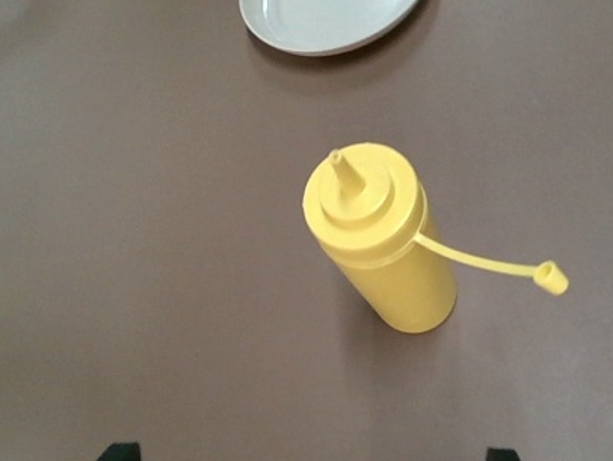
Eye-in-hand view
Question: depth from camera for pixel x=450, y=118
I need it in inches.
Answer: 19.2 in.

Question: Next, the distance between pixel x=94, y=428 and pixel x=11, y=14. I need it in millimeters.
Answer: 555 mm.

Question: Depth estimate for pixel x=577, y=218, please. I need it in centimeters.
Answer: 41.4 cm.

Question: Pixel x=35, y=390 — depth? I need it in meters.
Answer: 0.516 m.

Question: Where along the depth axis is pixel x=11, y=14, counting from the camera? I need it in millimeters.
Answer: 770 mm.

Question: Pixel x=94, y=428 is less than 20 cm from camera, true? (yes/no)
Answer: No.

